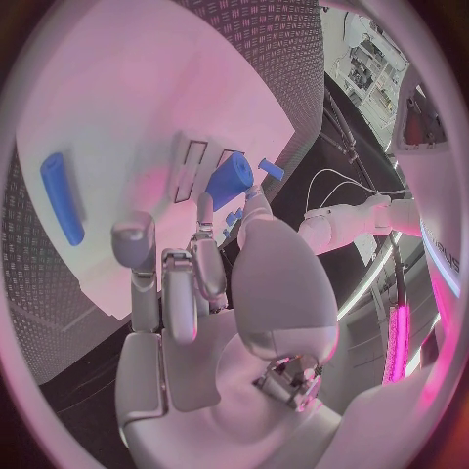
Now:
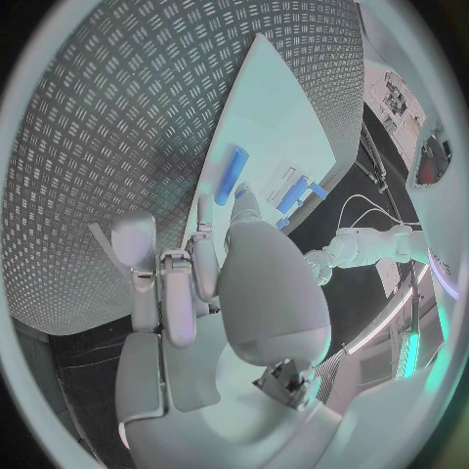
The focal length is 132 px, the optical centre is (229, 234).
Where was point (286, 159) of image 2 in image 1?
[185, 133]
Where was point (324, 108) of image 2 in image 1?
[247, 35]
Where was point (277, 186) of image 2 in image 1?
[182, 180]
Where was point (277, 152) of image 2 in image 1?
[151, 127]
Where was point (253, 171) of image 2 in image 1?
[116, 174]
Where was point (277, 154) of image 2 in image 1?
[153, 130]
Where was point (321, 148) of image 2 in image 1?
[263, 108]
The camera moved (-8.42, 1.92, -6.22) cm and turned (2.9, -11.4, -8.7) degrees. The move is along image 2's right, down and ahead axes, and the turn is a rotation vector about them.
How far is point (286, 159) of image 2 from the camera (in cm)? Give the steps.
In image 1: (185, 133)
Lens distortion: too large to triangulate
Estimated depth ≈ 15.8 cm
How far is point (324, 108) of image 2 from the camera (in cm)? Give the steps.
In image 1: (247, 35)
Lens distortion: too large to triangulate
Estimated depth ≈ 11.7 cm
